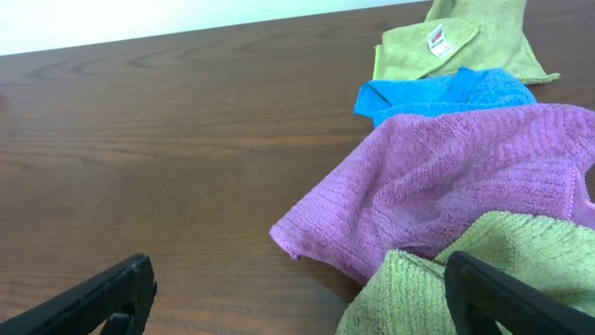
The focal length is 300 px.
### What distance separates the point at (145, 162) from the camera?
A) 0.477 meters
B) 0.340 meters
B) 0.340 meters

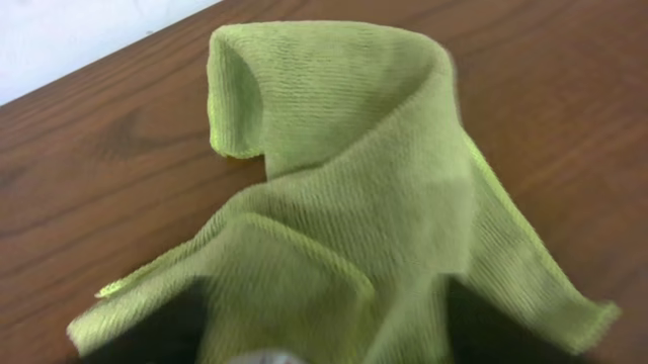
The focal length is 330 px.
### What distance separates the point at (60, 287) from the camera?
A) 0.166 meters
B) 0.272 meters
A) 0.166 meters

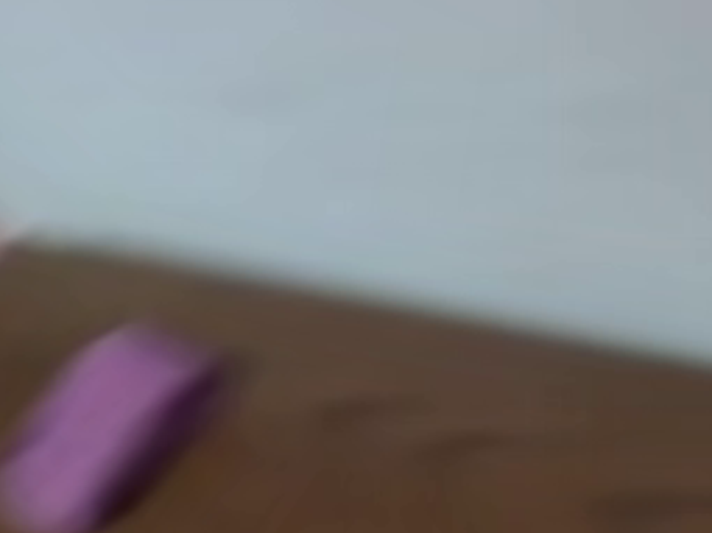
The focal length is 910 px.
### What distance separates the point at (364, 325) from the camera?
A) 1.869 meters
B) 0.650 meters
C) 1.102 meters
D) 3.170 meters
B) 0.650 meters

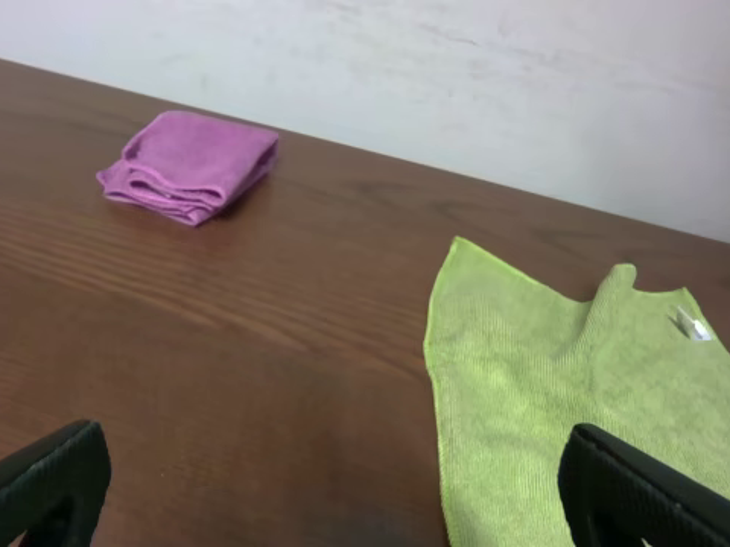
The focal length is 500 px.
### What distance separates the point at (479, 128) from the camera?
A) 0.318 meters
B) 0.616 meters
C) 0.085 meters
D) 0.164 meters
B) 0.616 meters

